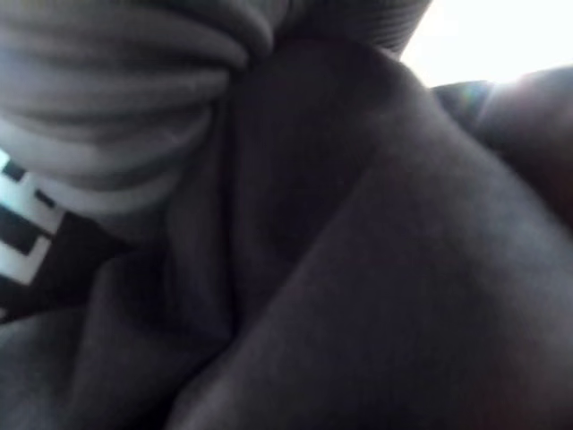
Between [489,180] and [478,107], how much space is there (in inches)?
1.22

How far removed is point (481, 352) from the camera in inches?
1.47

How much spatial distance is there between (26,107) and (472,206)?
0.080 meters

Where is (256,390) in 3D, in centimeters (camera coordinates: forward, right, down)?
(4.5, -0.3, 2.6)

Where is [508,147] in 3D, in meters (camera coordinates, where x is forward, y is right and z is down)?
(0.068, 0.057, -0.020)

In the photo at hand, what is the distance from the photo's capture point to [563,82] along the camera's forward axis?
0.213 ft

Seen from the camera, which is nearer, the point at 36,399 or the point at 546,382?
the point at 546,382

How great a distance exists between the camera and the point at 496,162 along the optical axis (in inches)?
2.08

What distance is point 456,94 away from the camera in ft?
0.246

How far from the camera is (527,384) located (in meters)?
0.034

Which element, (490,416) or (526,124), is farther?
(526,124)

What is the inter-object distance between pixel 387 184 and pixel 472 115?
3.9 cm

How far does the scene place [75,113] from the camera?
5.1 cm

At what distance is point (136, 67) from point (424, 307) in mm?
72

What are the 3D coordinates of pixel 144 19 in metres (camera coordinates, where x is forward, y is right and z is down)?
(0.044, -0.020, -0.033)

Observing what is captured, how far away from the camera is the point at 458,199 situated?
5.1 centimetres

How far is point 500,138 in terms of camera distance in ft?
0.226

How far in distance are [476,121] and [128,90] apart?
0.274 feet

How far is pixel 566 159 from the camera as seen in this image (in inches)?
2.48

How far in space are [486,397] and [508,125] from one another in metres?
0.064

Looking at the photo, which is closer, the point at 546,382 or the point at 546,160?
the point at 546,382
